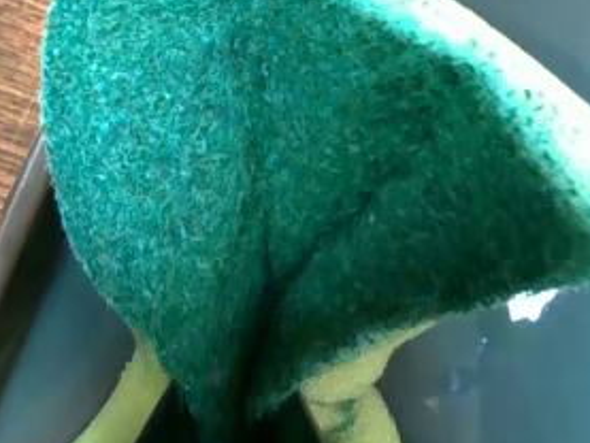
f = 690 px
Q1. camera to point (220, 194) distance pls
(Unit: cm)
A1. 8.5

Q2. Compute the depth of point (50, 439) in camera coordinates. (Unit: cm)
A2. 12.0

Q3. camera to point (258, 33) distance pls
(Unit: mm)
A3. 83

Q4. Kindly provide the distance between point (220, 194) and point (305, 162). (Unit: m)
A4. 0.011

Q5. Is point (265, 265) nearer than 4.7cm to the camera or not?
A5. Nope

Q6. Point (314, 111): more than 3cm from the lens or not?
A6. Yep

